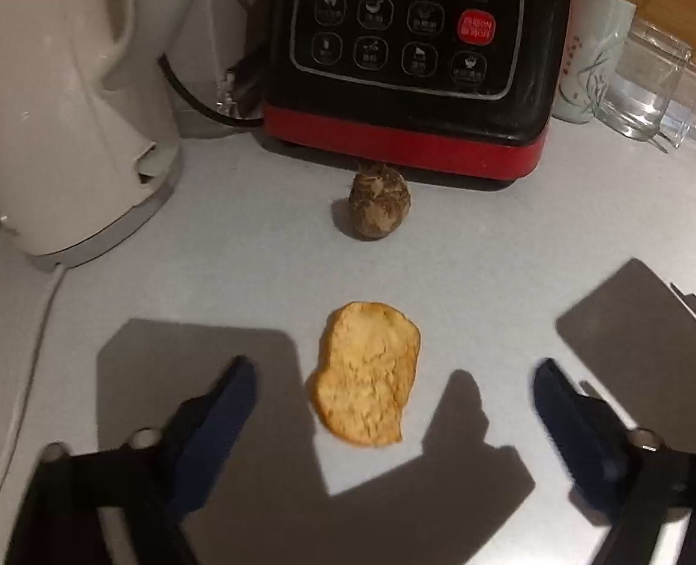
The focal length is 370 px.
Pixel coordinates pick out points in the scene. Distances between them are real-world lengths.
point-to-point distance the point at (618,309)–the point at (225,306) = 200 millimeters.
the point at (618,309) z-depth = 159 millimeters.
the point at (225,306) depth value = 166 millimeters.
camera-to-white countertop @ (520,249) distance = 184 millimeters.
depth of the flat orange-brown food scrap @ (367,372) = 132 millimeters.
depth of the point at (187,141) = 255 millimeters.
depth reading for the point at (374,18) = 152 millimeters.
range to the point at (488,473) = 118 millimeters.
